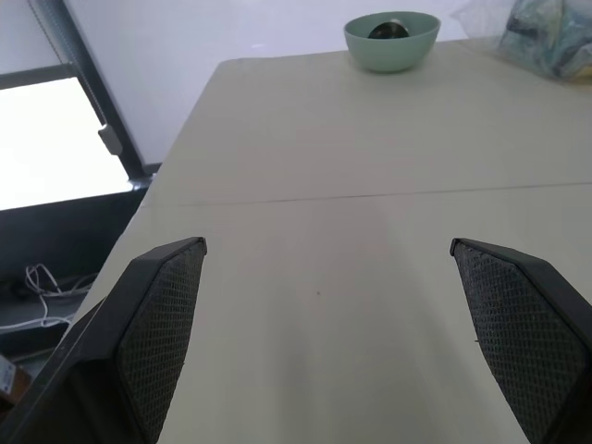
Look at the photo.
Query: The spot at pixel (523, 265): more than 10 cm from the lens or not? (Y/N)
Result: N
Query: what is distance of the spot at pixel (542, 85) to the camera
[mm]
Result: 441
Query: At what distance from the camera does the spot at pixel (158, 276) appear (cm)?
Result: 7.2
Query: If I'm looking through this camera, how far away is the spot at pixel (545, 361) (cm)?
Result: 6.6
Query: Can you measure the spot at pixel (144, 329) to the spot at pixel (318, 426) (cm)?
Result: 14.1
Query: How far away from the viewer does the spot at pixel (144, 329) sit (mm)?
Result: 65
